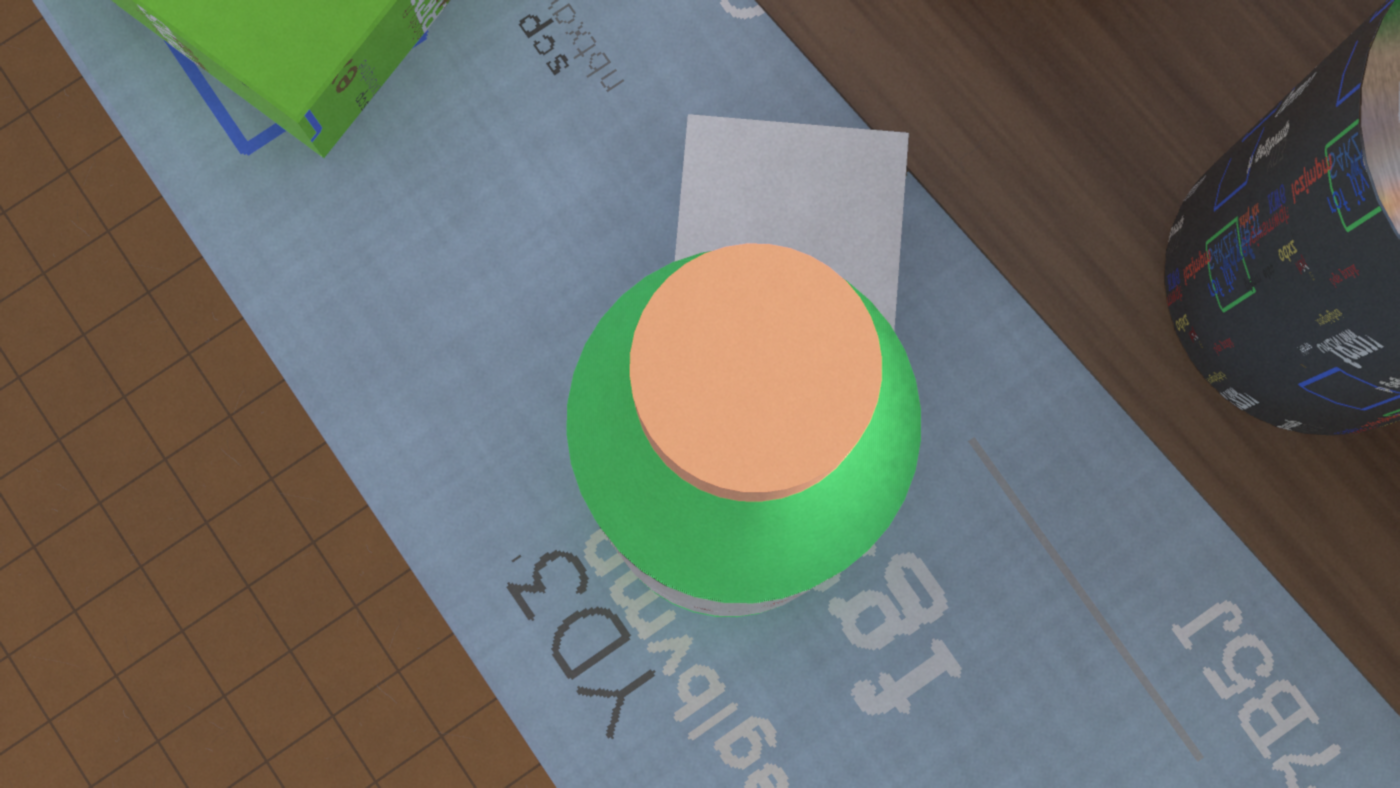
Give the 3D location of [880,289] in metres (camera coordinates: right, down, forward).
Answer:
(0.036, -0.021, 0.363)

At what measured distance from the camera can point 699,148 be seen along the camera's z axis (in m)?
0.37

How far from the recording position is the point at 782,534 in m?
0.24

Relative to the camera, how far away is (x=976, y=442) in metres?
0.38

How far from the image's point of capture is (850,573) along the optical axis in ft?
1.24

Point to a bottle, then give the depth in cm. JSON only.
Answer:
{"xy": [743, 427], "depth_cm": 21.5}

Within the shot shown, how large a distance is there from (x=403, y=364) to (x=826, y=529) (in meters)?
0.16

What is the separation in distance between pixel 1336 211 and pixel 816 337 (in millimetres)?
111

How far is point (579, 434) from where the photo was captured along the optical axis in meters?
0.26

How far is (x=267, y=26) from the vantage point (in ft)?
1.20

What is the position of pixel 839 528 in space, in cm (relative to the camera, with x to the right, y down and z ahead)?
(1.9, 1.9, 25.1)

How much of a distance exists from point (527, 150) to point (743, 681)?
122 millimetres

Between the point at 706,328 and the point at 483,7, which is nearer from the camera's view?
the point at 706,328

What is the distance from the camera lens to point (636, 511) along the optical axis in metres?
0.25

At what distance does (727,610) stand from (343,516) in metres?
0.89

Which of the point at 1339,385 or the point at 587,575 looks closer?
the point at 1339,385

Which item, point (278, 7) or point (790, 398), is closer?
point (790, 398)

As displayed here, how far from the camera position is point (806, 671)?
1.234 feet
